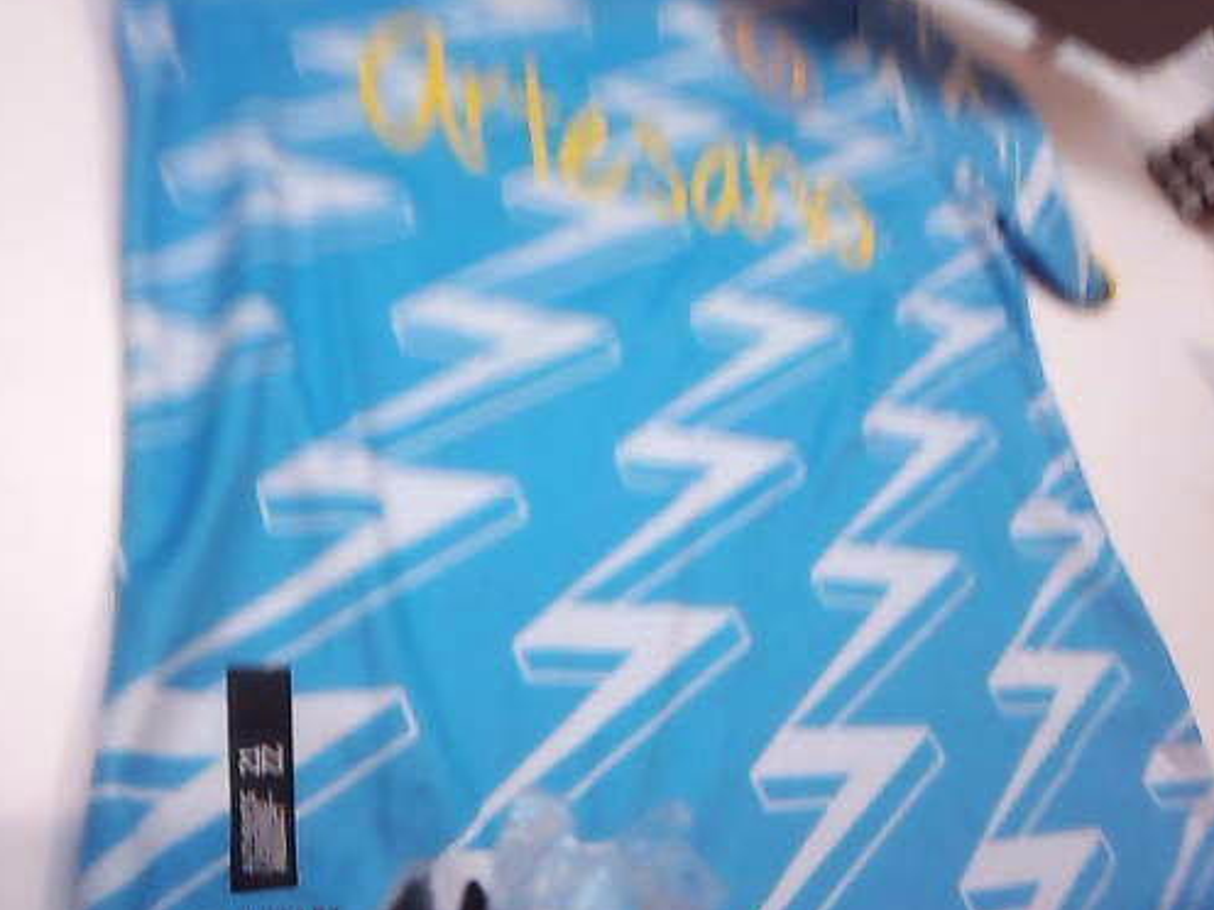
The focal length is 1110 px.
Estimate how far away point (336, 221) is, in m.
0.375
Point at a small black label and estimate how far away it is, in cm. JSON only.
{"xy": [260, 776], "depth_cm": 27.5}
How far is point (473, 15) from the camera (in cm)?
47.5
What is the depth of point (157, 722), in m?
0.266
